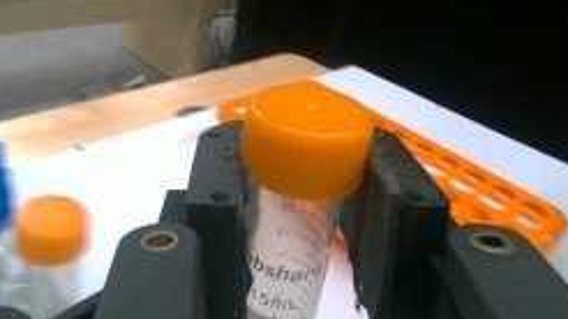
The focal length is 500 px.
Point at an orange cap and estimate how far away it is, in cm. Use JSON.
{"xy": [308, 142], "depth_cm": 8.1}
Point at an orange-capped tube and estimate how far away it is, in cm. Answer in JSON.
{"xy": [54, 230], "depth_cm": 13.9}
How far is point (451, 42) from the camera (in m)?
1.174
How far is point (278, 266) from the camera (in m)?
0.094
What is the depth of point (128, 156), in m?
0.409
